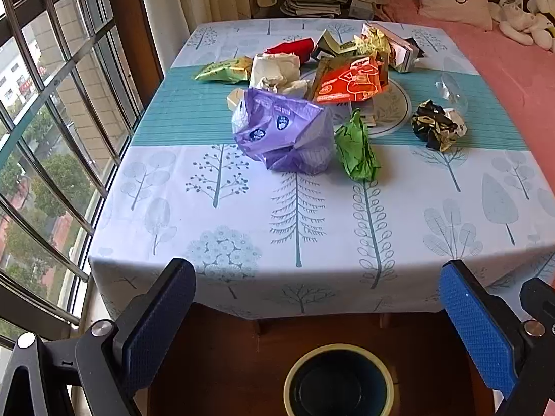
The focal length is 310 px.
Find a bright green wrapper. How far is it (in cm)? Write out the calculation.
Position in the image: (357, 149)
Endpoints: (336, 155), (369, 143)
Size in pixels = sqrt((369 - 336)**2 + (155 - 143)**2) = 35 px
Physical size ~ 4.4 cm
Depth = focal length * physical size / size in pixels = 310 * 4.4 / 35 = 39.0 cm
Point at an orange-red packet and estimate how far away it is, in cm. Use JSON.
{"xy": [353, 81], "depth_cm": 44.1}
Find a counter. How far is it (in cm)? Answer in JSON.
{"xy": [252, 217], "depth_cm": 35.8}
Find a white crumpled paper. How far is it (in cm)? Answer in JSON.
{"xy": [275, 71], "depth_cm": 46.6}
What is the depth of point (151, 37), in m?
0.779
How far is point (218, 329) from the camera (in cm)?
83.8
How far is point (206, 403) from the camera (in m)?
0.682
